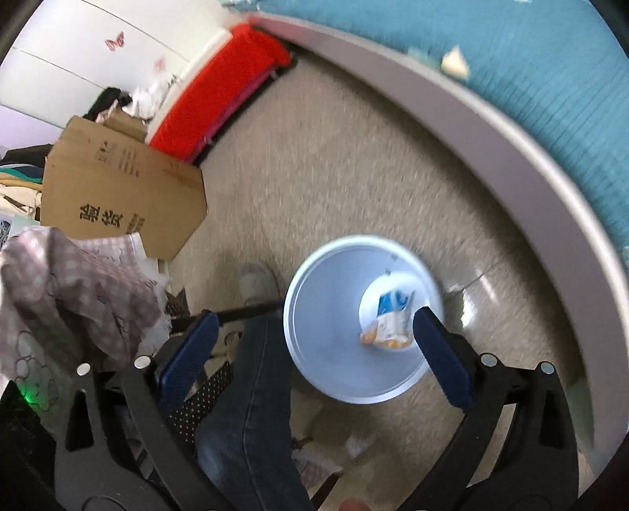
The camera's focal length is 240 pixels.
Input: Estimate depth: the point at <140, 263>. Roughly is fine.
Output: 44cm.
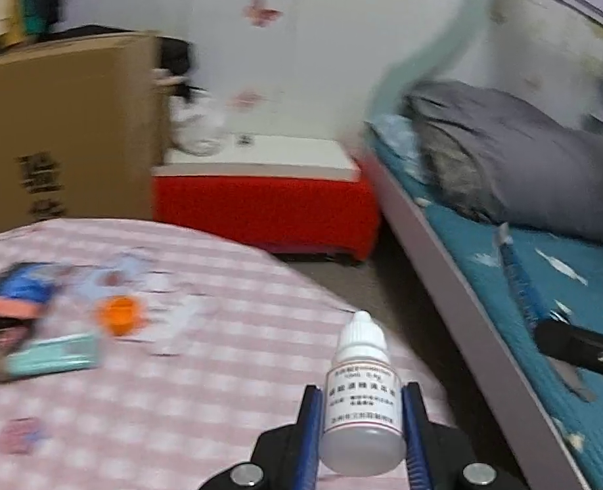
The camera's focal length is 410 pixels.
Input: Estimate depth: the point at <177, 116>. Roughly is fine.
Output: 124cm.
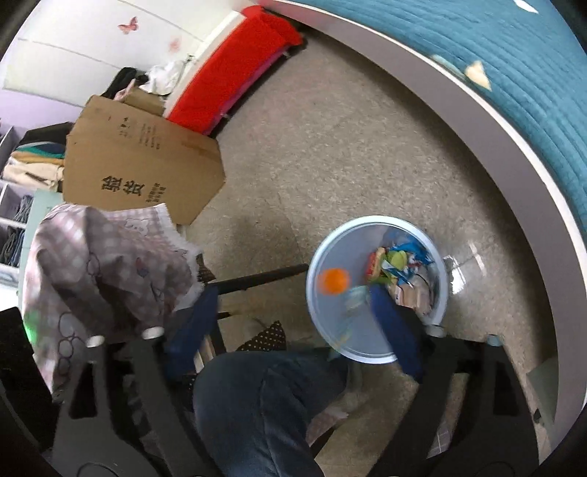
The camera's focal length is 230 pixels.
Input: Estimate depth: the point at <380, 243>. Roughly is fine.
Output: 51cm.
